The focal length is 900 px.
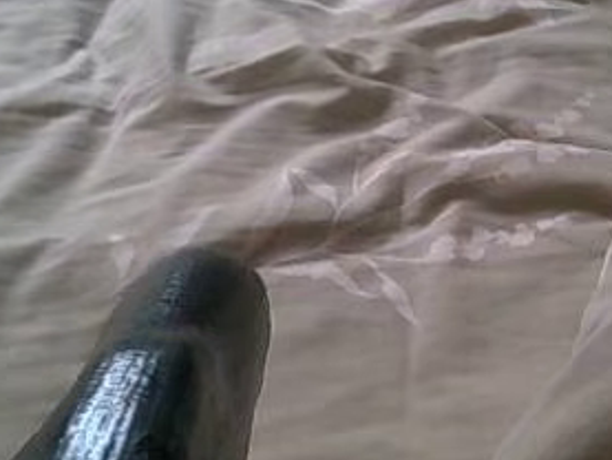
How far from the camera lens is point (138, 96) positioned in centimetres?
47.0

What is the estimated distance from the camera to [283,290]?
14.39 inches

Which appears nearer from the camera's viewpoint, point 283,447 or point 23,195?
point 283,447

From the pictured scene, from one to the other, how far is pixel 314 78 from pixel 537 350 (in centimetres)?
19.8

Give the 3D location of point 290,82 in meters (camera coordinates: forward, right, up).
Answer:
(0.459, -0.008, 0.075)

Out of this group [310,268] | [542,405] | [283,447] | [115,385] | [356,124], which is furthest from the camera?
[356,124]

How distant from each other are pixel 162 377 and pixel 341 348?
0.275 m

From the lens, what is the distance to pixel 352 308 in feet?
1.165

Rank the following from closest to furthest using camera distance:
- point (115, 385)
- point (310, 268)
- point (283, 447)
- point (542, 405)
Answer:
point (115, 385), point (542, 405), point (283, 447), point (310, 268)

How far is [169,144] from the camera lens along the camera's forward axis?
1.438ft

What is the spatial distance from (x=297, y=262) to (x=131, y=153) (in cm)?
11.3

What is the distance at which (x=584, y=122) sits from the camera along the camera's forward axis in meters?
0.414

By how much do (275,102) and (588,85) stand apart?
158 mm

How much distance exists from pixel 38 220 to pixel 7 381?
0.285 ft

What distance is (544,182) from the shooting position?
387 millimetres

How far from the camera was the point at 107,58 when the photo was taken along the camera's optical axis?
0.497m

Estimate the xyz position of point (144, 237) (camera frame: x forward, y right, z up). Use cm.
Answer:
(39.5, -7.0, -0.4)

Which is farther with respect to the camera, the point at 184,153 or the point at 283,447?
the point at 184,153

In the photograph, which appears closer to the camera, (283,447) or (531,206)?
(283,447)

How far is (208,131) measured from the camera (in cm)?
44.2

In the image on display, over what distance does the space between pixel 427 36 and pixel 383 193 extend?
12.1 cm

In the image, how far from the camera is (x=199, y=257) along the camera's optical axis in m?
0.096

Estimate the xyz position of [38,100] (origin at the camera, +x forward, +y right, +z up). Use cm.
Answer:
(47.7, -13.9, 6.7)
